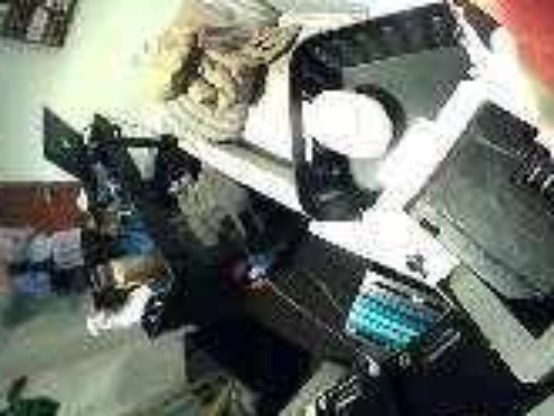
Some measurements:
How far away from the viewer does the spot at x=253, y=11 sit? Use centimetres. 82.7 cm
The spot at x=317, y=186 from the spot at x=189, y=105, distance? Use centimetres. 68.9 cm
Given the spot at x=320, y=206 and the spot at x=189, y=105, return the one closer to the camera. The spot at x=320, y=206
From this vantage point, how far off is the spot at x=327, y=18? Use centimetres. 79.8 cm
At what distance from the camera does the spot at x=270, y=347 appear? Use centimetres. 153.1 cm
